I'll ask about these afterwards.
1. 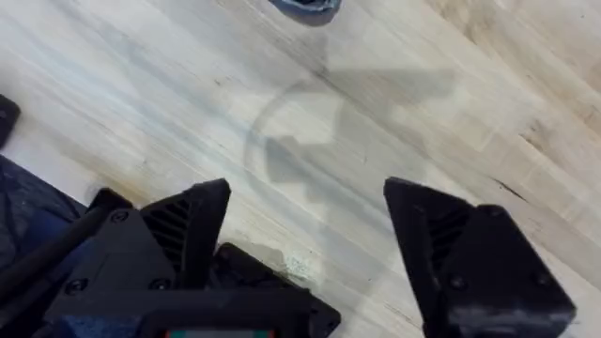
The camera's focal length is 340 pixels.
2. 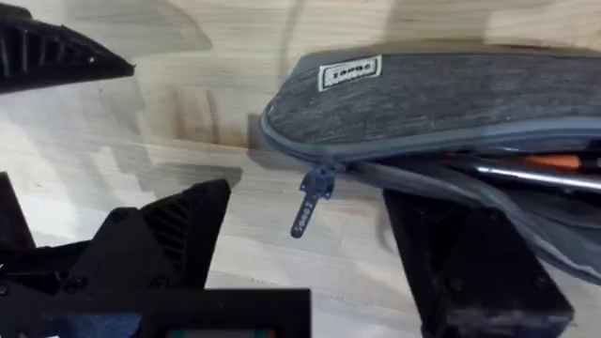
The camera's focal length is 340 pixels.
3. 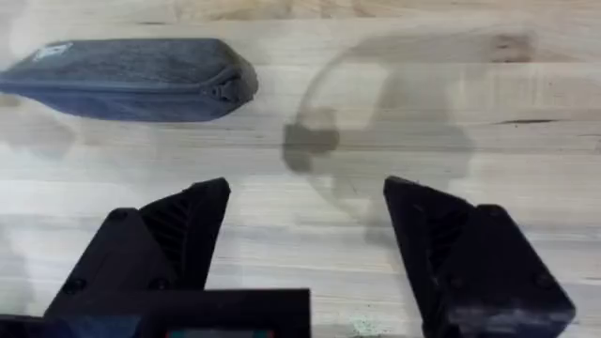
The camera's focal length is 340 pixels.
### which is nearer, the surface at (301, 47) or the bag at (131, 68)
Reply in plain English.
the bag at (131, 68)

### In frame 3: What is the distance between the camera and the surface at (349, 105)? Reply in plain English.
Roughly 36.4 cm from the viewpoint.

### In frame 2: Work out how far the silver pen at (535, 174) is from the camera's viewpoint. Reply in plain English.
It's about 20.7 cm away.

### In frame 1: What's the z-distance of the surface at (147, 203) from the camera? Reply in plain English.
45.1 cm, roughly.

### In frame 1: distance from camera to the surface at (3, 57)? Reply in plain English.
That's 40.4 cm.

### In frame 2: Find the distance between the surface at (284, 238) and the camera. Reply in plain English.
About 30.8 cm.

